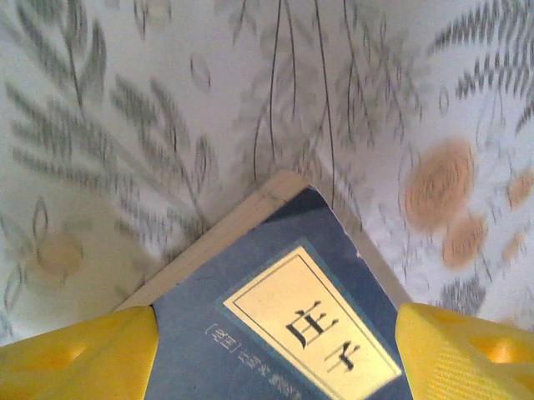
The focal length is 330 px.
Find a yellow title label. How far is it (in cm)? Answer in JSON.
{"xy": [289, 304], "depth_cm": 10.9}
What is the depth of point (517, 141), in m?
0.146
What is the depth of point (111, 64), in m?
0.076
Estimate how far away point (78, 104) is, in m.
0.077
